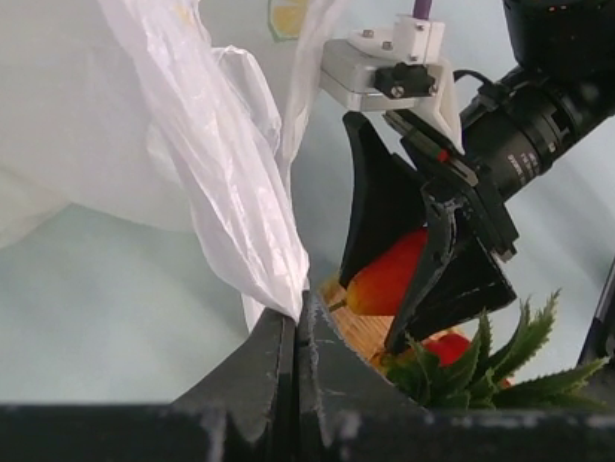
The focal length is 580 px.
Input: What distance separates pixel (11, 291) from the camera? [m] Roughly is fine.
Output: Pixel (11, 291) lies at roughly 0.32 m from the camera.
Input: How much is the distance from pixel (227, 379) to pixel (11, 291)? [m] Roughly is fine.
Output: The actual distance between pixel (227, 379) and pixel (11, 291) is close to 0.28 m.
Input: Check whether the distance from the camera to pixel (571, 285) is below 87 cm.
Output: yes
